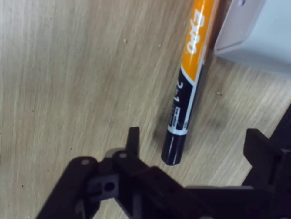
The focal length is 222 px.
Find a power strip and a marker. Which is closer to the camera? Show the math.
Power strip: at (286, 39), depth ≈ 9.8 cm
Marker: at (185, 94), depth ≈ 15.1 cm
Comparison: 9.8 < 15.1
Closer: power strip
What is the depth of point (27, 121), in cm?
18.8
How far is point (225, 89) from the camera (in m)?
0.168
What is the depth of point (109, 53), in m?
0.162
